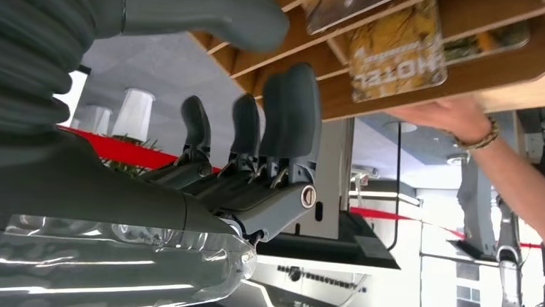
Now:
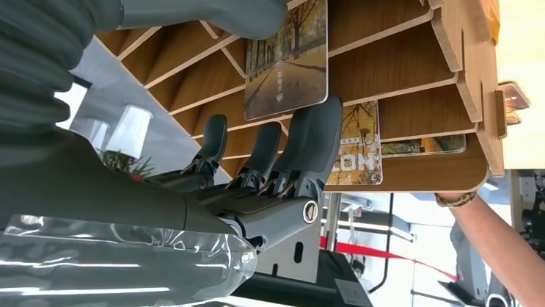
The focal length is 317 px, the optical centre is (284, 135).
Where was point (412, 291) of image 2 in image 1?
[421, 253]
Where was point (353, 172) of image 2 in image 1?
[412, 77]
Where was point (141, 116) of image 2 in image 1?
[144, 99]
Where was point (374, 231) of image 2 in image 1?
[382, 198]
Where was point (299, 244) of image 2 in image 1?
[319, 203]
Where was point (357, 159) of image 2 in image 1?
[416, 64]
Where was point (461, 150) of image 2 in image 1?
[523, 43]
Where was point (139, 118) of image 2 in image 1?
[142, 101]
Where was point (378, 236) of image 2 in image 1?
[386, 203]
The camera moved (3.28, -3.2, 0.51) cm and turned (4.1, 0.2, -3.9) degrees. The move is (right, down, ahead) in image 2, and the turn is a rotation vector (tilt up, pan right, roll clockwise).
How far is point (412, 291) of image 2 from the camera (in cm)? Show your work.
Same point in image 1: (421, 253)
Lens distortion: small
Corrected for the turn = (421, 253) rotated by (-4.1, -0.2, 3.9) degrees = (415, 289)
Parallax in x = 415 - 412 = 3 px, too small to triangulate
Estimated depth: about 470.8 cm
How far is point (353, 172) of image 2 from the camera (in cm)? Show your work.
Same point in image 1: (412, 77)
Lens distortion: small
Corrected for the turn = (412, 77) rotated by (-4.1, -0.2, 3.9) degrees = (412, 109)
Parallax in y = 109 - 172 = -63 px
Pixels from centre = 109 - 135 = -26 px
Depth = (focal length * move down - pixels from centre * move ahead) / parallax = (317 * (-3.2) - (-26) * 0.51) / (-63) = (-1014.4 - (-13.26)) / (-63) = -1001.14 / (-63) = 15.9 cm
